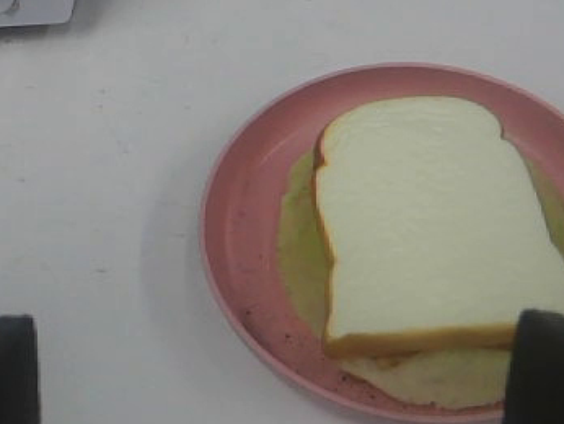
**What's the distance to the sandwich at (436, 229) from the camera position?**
Maybe 370 millimetres.

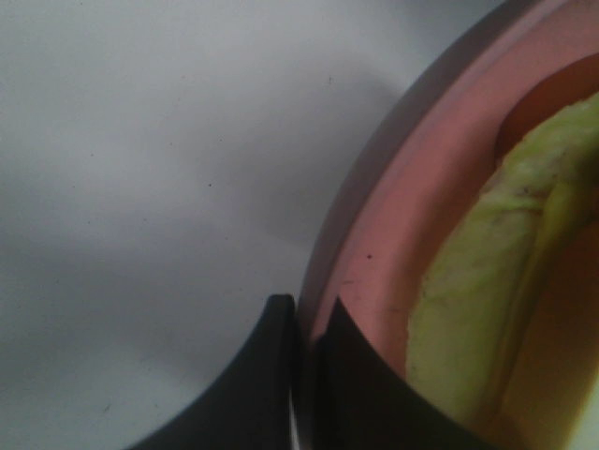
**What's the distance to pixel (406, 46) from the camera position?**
Maybe 262 millimetres.

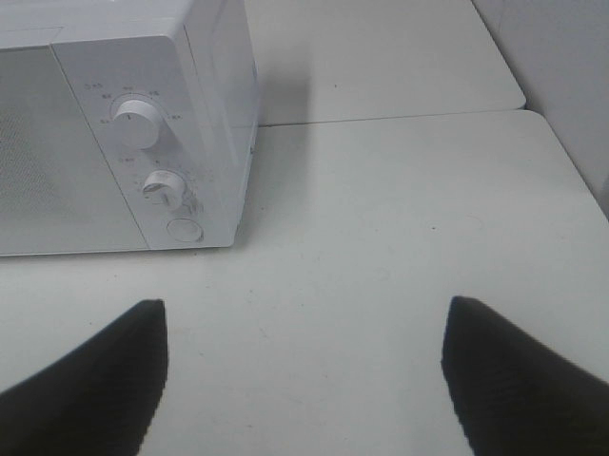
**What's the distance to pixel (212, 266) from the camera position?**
Maybe 514 millimetres.

